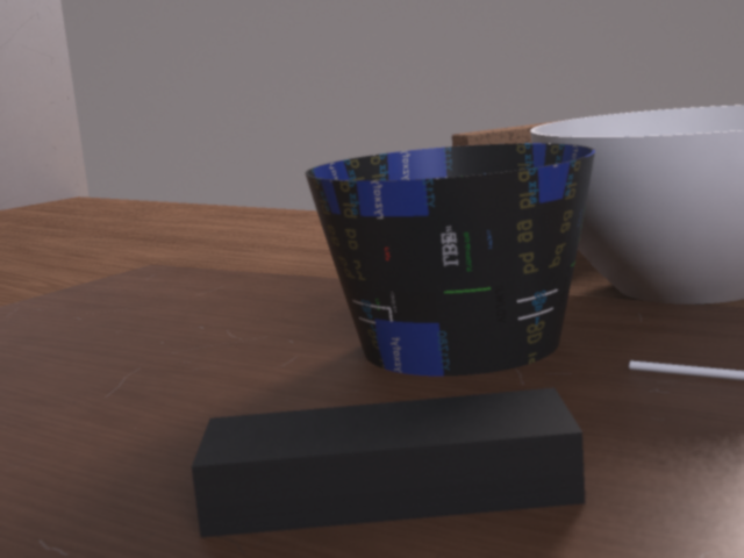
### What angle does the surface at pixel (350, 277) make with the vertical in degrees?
About 13°

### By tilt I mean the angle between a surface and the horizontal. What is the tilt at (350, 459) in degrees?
About 89°

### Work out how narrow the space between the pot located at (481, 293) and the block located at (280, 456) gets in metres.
About 0.071 m

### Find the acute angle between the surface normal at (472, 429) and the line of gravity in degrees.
About 0°

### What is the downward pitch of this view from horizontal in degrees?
About 12°

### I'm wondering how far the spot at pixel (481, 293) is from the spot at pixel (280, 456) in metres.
About 0.123 m

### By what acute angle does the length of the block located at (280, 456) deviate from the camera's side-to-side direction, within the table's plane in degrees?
About 1°

